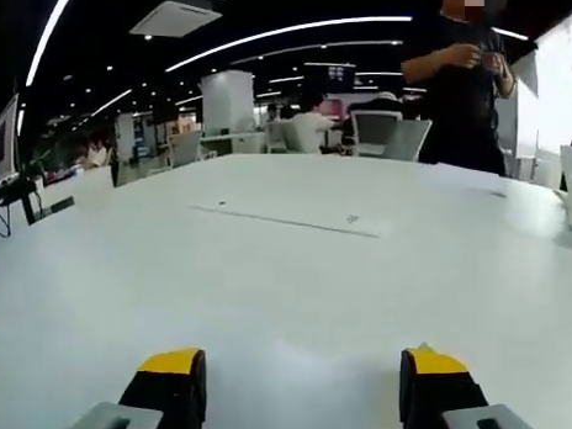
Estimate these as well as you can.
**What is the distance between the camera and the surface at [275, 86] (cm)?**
Estimated at 534.4 centimetres.

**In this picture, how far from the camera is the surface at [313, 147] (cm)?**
Roughly 221.6 centimetres from the viewpoint.

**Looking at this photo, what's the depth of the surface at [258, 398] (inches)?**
Its depth is about 3.8 inches.

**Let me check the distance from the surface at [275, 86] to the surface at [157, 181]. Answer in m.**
The distance is about 5.427 metres.

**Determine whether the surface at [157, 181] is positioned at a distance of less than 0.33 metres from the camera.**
No.

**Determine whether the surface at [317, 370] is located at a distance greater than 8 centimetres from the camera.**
Yes.

